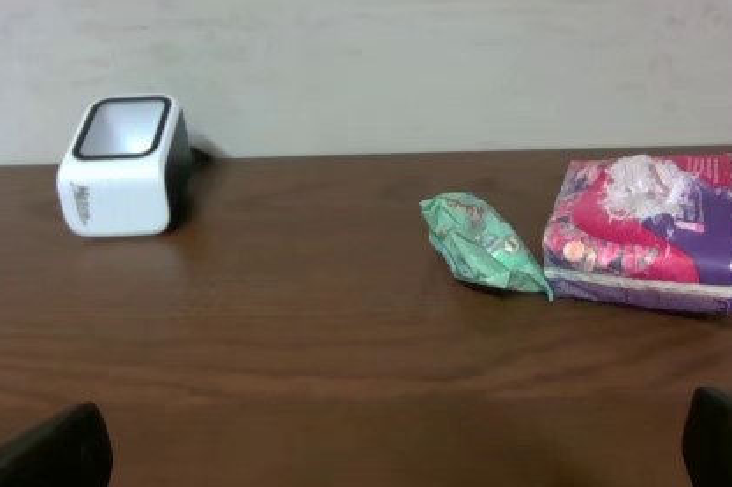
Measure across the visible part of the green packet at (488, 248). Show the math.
Real size ≈ 5.2 cm
Edges: (454, 276), (512, 230)
Size in the image = sqrt((512 - 454)^2 + (276 - 230)^2) = 74 px
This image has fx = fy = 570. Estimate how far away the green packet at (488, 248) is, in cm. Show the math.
Distance = focal length * real size / size in the image = 570 * 5.2 / 74 = 40.1 cm
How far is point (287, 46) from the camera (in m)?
0.55
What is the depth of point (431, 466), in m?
0.28
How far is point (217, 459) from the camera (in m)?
0.29
